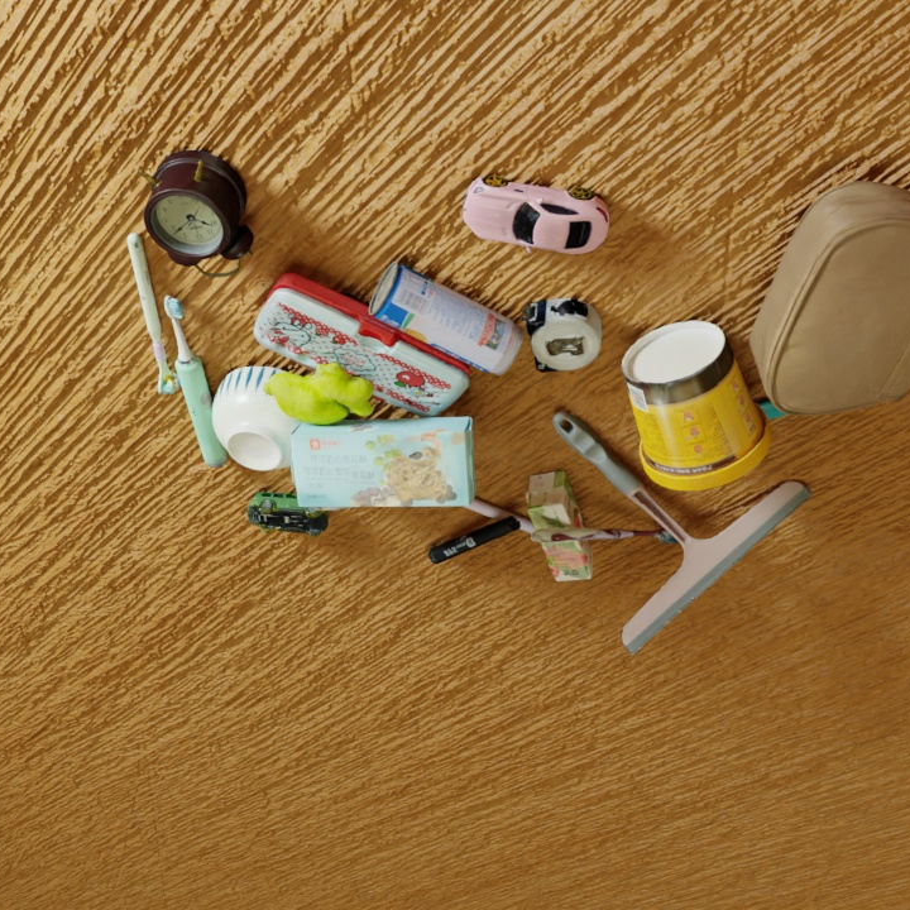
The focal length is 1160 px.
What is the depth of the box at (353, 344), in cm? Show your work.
Endpoints: (263, 303), (464, 393)
Actual size ≈ 20.4 cm
Size in the image = sqrt((464 - 263)^2 + (393 - 303)^2) = 220 px
Depth = focal length * actual size / size in the image = 1160 * 20.4 / 220 = 107.6 cm
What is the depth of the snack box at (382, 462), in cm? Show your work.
Endpoints: (290, 464), (473, 461)
Actual size ≈ 17.6 cm
Size in the image = sqrt((473 - 290)^2 + (464 - 461)^2) = 183 px
Depth = focal length * actual size / size in the image = 1160 * 17.6 / 183 = 111.6 cm
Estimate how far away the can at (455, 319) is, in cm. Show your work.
Endpoints: (377, 284), (516, 356)
Actual size ≈ 14.1 cm
Size in the image = sqrt((516 - 377)^2 + (356 - 284)^2) = 157 px
Depth = focal length * actual size / size in the image = 1160 * 14.1 / 157 = 104.2 cm
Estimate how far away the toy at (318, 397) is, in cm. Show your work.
Endpoints: (277, 404), (372, 385)
Actual size ≈ 9.1 cm
Size in the image = sqrt((372 - 277)^2 + (404 - 385)^2) = 97 px
Depth = focal length * actual size / size in the image = 1160 * 9.1 / 97 = 108.8 cm
